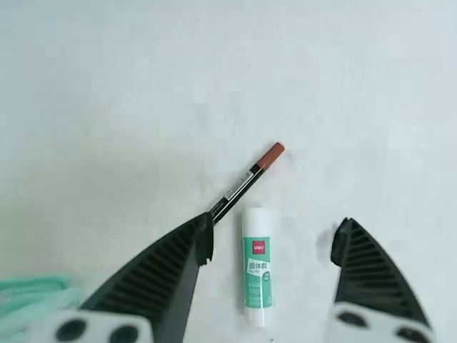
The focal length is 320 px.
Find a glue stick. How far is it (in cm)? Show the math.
Location: (255, 218)
Edges: (256, 207), (259, 326)
Apparent span = √((259 - 256)² + (326 - 207)²) = 119 px
Real span ≈ 8.3 cm
Depth = focal length · real span / apparent span = 320 · 8.3 / 119 = 22.3 cm
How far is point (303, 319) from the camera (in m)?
0.236
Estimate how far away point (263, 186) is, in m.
0.253
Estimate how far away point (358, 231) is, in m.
0.115
